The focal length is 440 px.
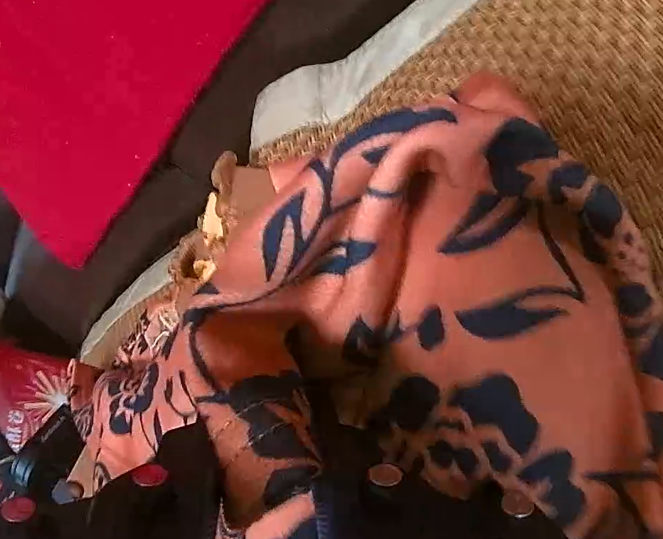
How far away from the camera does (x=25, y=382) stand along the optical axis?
22.50 inches

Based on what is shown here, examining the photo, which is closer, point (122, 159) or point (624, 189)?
point (624, 189)

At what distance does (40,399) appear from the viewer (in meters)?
0.578

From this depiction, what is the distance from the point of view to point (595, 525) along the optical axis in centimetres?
7.9

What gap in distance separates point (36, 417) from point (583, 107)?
0.769m

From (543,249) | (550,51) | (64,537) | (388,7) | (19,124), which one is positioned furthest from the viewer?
(19,124)

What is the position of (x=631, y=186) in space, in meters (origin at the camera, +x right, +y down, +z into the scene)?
(0.097, -0.026, 0.114)

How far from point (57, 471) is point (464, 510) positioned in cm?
34.8

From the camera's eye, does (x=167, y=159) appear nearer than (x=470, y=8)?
No

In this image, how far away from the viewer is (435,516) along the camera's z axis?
0.225 ft

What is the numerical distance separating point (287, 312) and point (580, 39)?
14.7 centimetres

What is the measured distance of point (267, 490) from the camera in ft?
0.270

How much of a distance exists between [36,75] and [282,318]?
37.3 centimetres

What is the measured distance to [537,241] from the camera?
0.322ft

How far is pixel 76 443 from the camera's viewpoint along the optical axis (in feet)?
1.021

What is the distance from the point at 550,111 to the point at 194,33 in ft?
0.795

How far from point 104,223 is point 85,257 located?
0.083 metres

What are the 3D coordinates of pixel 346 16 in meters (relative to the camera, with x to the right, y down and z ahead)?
(0.015, -0.156, 0.240)

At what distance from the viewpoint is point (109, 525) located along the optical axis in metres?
0.060

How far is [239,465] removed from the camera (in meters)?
0.087

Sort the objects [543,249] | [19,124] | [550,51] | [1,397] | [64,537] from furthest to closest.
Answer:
[1,397], [19,124], [550,51], [543,249], [64,537]

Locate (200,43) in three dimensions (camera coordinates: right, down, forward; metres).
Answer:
(-0.087, -0.162, 0.272)

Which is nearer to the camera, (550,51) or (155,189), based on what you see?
(550,51)
